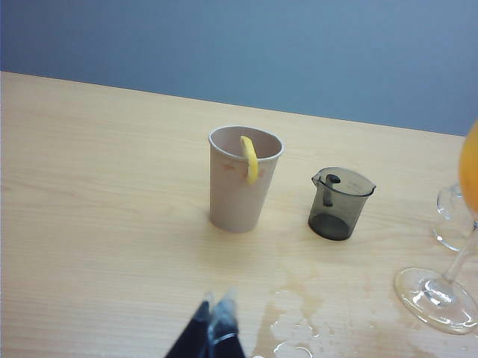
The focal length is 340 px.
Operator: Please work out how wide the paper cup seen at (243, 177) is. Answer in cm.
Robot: 5.9 centimetres
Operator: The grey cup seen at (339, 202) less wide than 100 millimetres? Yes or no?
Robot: yes
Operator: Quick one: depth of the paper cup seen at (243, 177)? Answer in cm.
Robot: 30.3 centimetres
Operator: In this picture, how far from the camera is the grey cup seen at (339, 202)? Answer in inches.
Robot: 13.3 inches
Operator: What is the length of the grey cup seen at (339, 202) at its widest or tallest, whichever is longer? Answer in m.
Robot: 0.081 metres
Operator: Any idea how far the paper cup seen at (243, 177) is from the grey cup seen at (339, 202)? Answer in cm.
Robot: 10.5 centimetres
